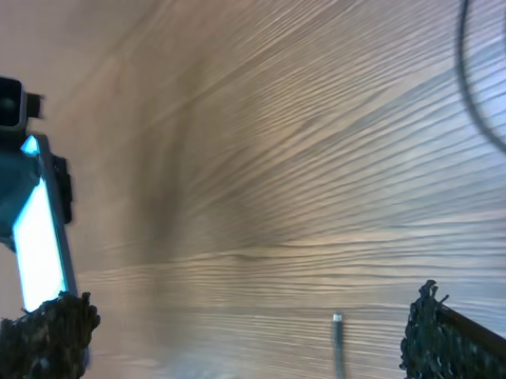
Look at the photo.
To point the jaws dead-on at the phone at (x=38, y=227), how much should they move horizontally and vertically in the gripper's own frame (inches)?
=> 5.8 left, 2.0 down
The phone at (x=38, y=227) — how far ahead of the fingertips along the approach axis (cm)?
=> 12.7
